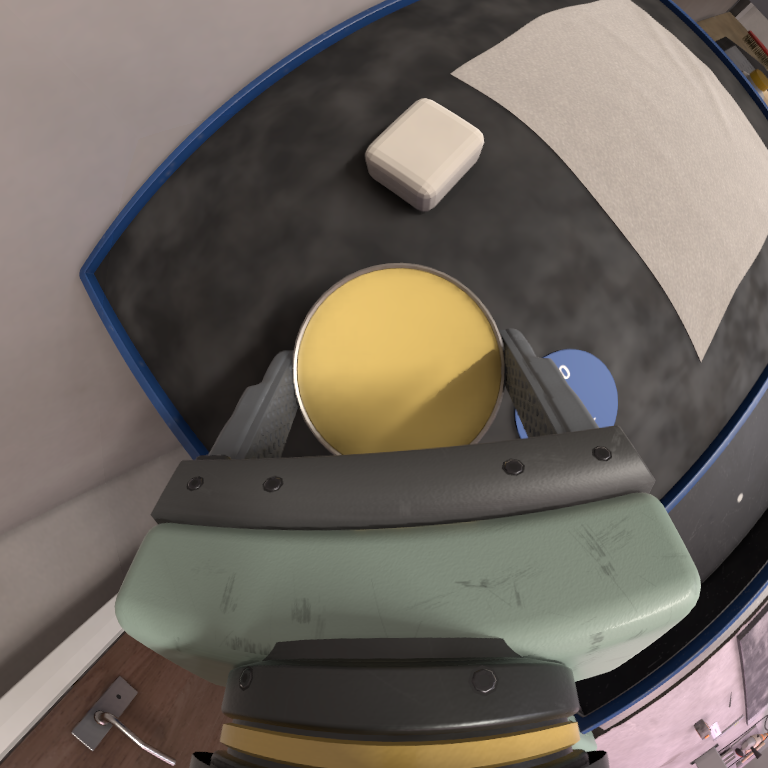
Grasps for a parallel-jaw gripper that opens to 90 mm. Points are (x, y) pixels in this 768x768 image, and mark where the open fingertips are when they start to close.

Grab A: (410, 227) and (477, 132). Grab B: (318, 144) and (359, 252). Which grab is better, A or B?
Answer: A

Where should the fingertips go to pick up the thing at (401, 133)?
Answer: [[354, 178], [488, 147]]

